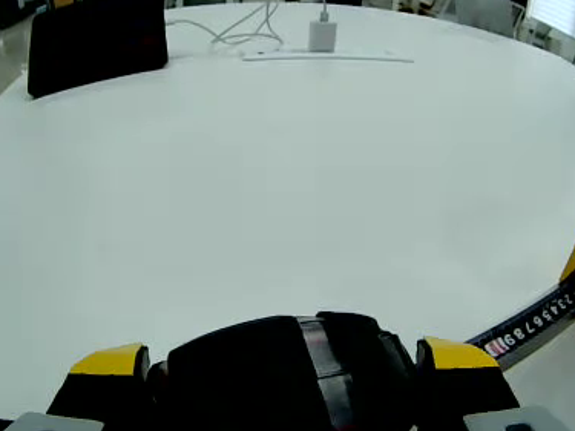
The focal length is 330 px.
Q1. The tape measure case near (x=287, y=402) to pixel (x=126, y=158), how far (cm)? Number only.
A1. 25.7

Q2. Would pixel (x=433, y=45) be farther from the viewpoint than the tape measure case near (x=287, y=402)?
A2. yes

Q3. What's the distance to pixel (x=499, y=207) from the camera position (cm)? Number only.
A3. 23.9

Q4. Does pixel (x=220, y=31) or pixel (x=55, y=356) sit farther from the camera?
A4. pixel (x=220, y=31)

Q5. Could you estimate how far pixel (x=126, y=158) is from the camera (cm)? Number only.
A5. 26.0

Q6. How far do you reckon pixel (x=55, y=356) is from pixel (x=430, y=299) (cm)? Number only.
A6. 21.8

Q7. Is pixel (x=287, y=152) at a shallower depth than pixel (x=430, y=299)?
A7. no

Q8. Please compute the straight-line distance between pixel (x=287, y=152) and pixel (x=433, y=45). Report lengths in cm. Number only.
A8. 61.9

